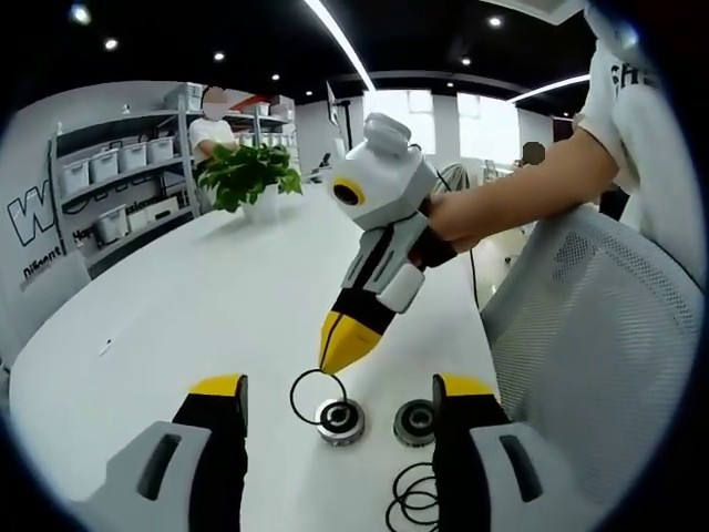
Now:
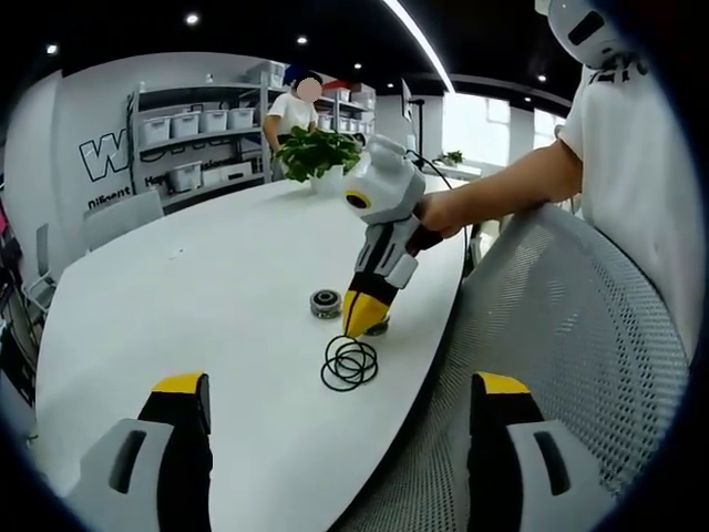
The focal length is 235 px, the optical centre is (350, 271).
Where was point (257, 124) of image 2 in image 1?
[178, 154]
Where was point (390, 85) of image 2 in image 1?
[309, 93]
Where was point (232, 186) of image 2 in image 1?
[160, 227]
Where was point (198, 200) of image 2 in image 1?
[133, 247]
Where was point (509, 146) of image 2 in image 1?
[434, 134]
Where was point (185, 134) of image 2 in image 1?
[105, 177]
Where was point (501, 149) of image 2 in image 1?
[427, 138]
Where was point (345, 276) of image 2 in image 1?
hidden
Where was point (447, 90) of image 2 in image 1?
[366, 89]
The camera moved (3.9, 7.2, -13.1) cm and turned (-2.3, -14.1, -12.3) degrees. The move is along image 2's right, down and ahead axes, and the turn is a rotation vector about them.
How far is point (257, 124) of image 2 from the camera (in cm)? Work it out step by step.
In image 1: (178, 154)
Lens distortion: too large to triangulate
Depth by eye ≈ 222.9 cm
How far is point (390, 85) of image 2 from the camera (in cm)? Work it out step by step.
In image 1: (309, 93)
Lens distortion: too large to triangulate
Depth by eye ≈ 426.9 cm
